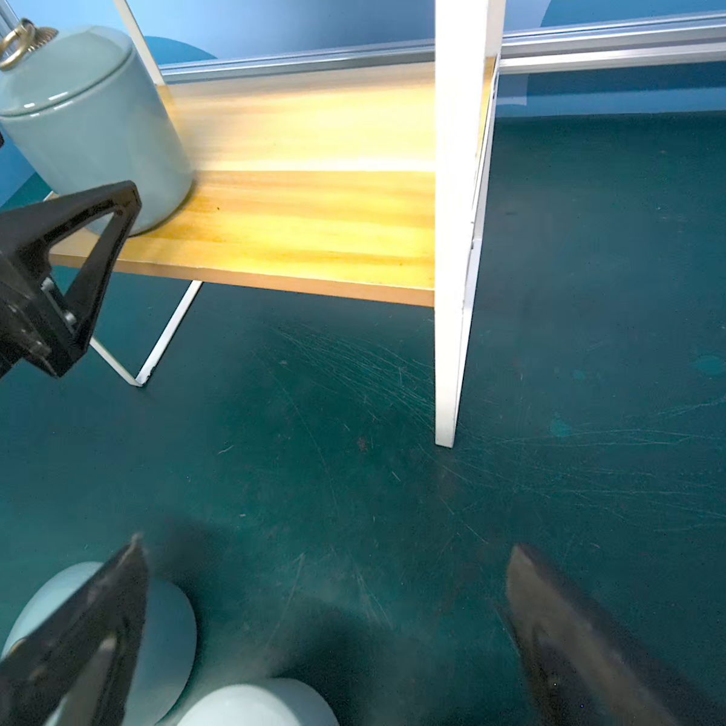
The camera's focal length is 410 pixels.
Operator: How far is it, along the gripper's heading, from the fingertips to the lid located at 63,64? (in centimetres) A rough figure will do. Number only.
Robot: 17
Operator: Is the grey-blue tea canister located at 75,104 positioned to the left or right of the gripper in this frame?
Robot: left
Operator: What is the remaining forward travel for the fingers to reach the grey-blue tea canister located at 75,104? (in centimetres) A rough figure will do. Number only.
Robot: 16
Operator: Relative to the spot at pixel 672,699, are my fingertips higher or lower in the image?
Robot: higher
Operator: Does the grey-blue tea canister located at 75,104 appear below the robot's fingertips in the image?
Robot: no
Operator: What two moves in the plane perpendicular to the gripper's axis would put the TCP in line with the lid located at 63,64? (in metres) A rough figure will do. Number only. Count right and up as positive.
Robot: (-0.12, 0.11)
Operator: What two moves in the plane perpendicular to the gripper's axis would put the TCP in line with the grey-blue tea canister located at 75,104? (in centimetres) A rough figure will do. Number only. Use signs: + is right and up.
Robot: (-12, 10)
